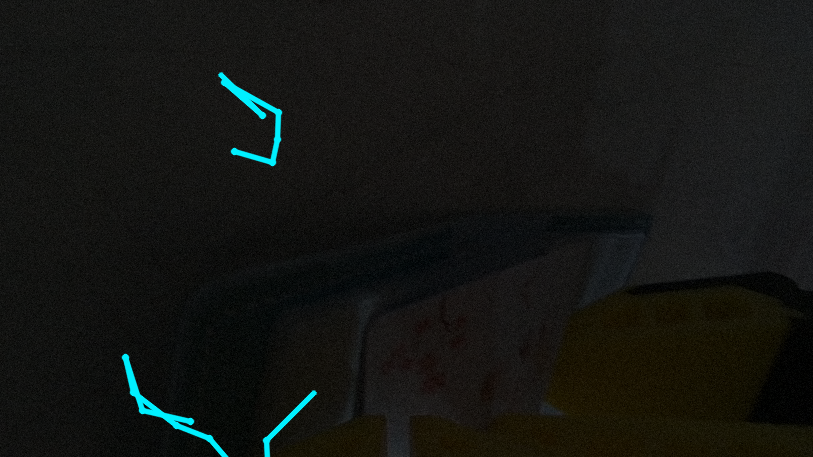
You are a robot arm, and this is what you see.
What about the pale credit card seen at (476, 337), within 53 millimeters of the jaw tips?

Yes

